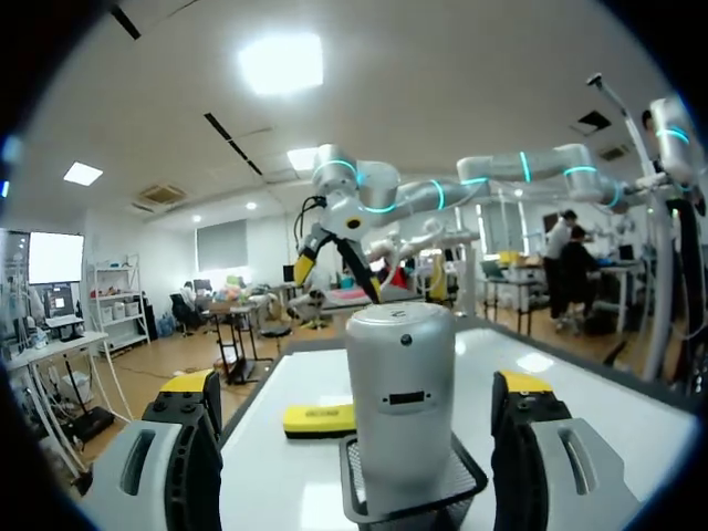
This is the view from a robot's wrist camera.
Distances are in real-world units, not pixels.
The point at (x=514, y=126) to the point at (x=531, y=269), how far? 2.52 metres
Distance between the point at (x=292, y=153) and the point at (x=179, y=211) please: 2.74 metres
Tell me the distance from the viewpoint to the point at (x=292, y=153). 2.77 metres
